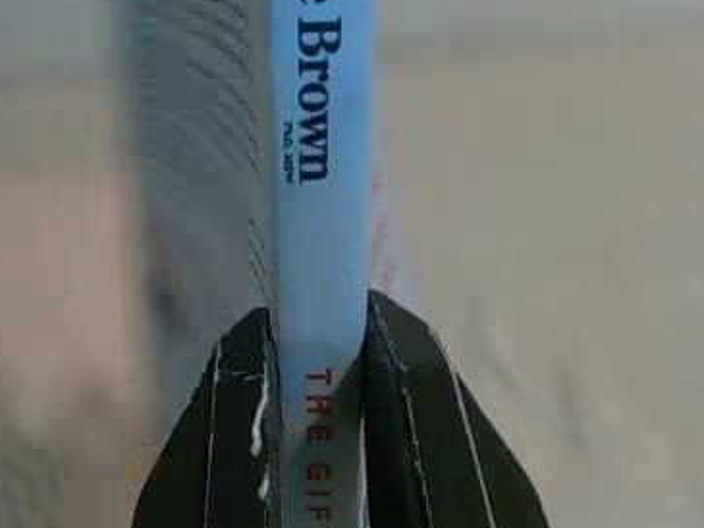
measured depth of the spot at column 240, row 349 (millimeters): 93
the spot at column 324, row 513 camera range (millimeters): 110
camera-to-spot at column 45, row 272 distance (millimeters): 498
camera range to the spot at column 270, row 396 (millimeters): 90
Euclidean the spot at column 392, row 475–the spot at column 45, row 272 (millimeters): 464
